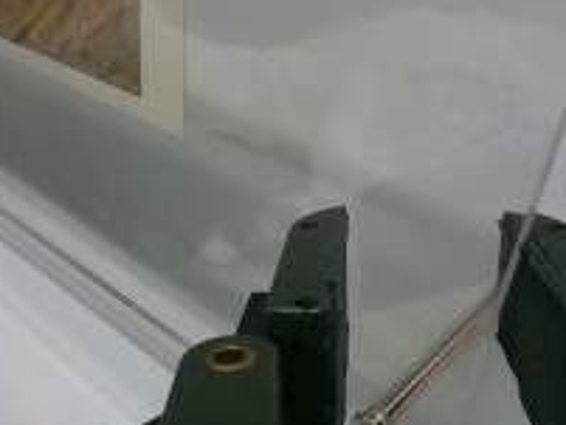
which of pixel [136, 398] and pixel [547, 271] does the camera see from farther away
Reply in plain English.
It's pixel [136, 398].

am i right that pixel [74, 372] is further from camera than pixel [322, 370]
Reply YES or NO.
YES

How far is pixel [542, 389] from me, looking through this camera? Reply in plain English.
It's 3.2 in away.

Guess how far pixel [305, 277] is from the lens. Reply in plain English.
Roughly 3.4 in.

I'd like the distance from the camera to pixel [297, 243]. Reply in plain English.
Estimated at 3.8 in.

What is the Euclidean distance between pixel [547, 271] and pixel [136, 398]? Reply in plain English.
They're about 4.9 in apart.

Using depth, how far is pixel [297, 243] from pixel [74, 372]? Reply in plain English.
The distance is about 4.3 in.

